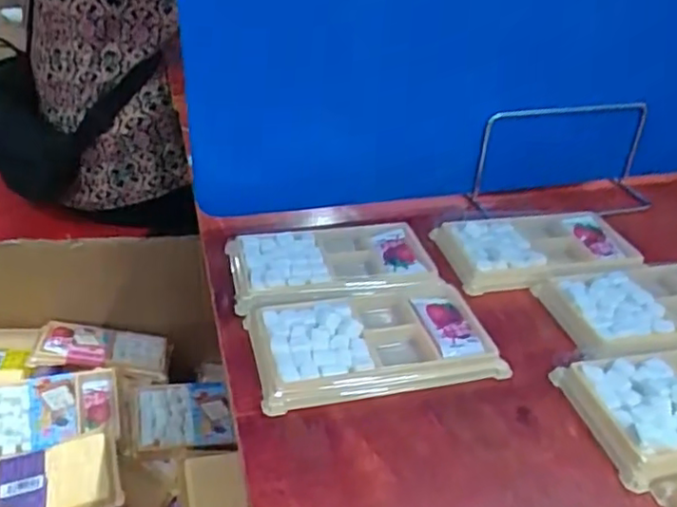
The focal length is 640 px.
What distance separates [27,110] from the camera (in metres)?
0.916

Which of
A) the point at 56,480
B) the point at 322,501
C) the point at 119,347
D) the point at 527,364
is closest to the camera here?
the point at 322,501

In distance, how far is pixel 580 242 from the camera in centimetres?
47.4

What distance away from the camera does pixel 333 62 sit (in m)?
0.320

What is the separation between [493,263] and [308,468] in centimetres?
20.3

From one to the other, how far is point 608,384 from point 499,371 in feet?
0.186

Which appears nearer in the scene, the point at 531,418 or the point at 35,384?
the point at 531,418

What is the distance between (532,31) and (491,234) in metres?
0.142

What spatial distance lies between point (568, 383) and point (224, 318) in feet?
0.671

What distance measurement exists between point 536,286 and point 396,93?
0.525 ft

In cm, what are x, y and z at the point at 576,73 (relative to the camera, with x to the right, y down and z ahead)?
(18.2, -13.8, 49.0)

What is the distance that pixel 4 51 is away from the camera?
0.939m

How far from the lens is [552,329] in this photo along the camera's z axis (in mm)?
400

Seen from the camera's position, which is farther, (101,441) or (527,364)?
(101,441)

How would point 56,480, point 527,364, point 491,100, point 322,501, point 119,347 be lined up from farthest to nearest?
point 119,347 → point 56,480 → point 491,100 → point 527,364 → point 322,501

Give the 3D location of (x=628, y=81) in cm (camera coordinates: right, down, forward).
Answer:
(23.4, -14.0, 51.8)

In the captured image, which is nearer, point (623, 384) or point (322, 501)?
point (322, 501)

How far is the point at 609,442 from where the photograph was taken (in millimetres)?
317

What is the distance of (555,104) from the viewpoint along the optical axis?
1.669 feet

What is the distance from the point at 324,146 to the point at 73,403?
1.162 ft

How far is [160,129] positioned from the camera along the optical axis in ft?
2.756

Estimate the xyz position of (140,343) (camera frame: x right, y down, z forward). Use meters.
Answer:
(-0.223, 0.101, 0.720)

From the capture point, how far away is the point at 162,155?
2.819ft
